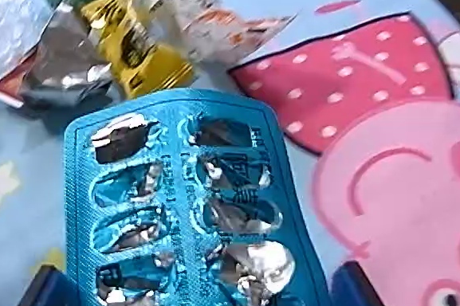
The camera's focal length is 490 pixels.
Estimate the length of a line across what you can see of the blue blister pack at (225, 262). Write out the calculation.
Real size ≈ 6.1 cm
Edges: (77, 286), (312, 248)
Apparent size = √((312 - 77)² + (286 - 248)²) = 238 px
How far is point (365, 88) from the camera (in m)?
0.253
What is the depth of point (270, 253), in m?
0.119
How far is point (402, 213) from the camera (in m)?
0.197
